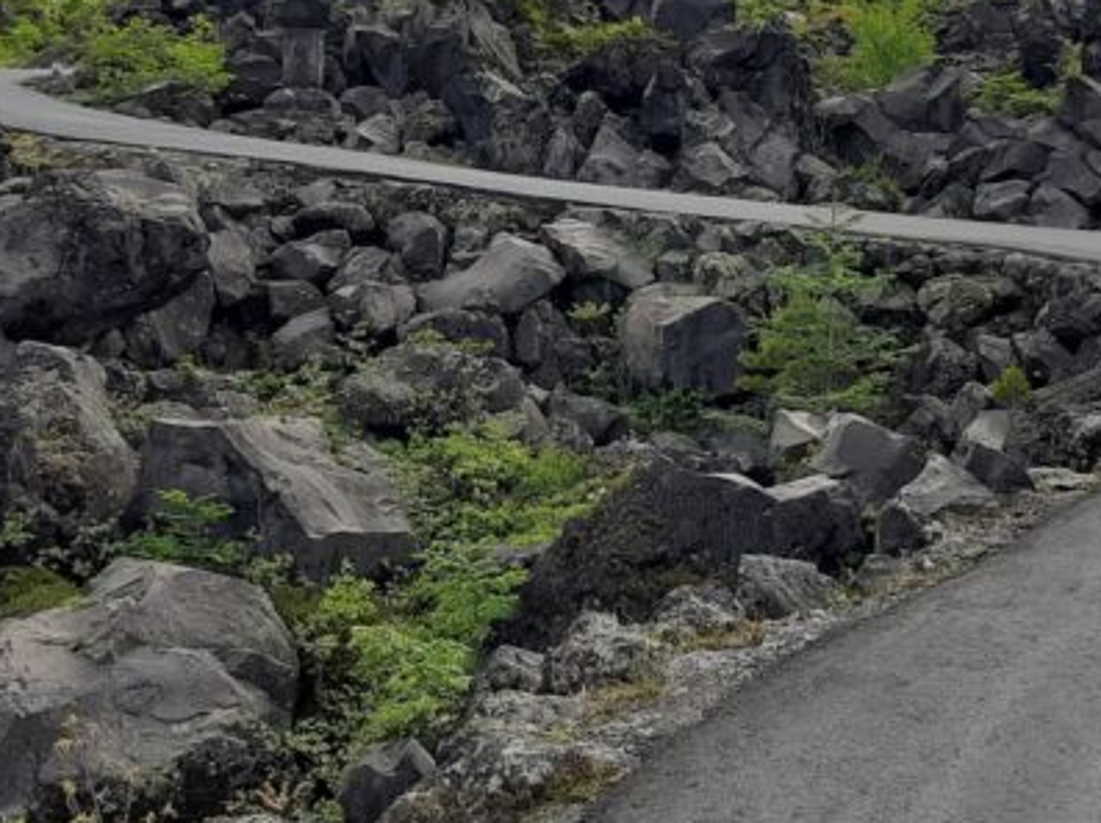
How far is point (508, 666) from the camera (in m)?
7.227
